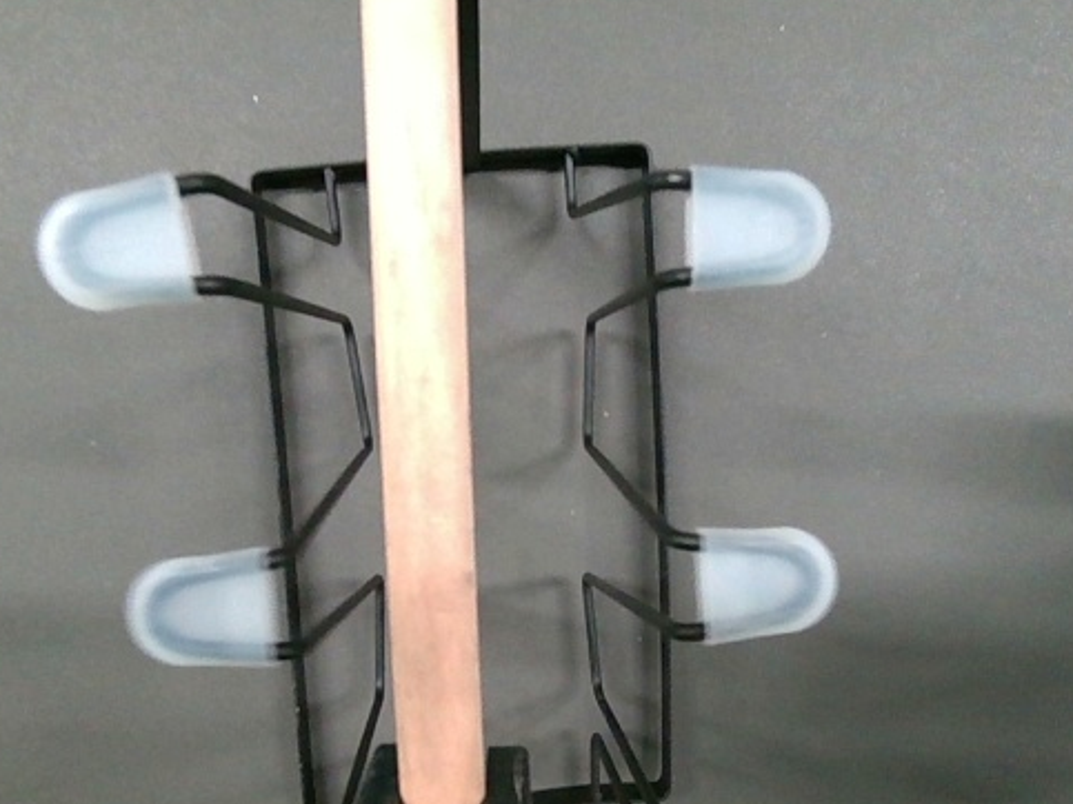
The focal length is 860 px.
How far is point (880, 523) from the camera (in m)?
0.315
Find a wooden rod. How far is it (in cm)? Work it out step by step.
Pixel: (407, 1)
Opposite edges: (385, 500), (471, 497)
Apparent span = sqrt((471 - 385)^2 + (500 - 497)^2) = 86 px
True span ≈ 1.2 cm
Distance = focal length * true span / apparent span = 860 * 1.2 / 86 = 12.0 cm
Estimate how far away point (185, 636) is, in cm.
14.9
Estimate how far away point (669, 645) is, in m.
0.318
